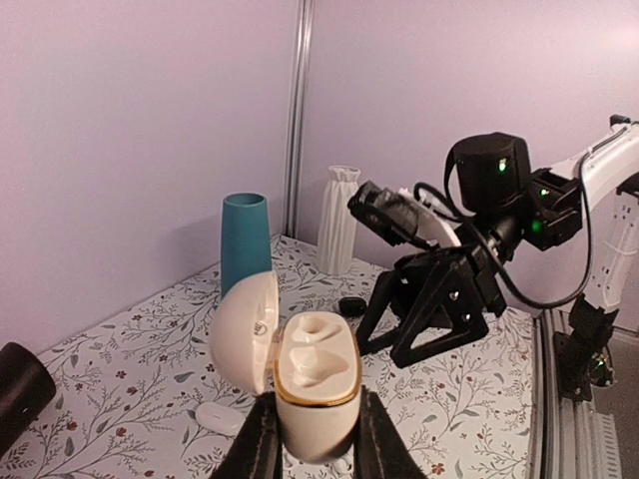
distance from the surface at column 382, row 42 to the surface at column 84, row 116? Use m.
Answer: ~0.655 m
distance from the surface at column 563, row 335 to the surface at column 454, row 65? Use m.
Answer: ~0.634 m
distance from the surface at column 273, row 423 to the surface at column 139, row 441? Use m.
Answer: ~0.395 m
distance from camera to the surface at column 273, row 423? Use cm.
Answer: ~7.2 cm
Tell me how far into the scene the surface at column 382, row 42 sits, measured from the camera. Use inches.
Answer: ~28.1 in
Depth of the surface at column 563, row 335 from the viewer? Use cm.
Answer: ~56.9 cm
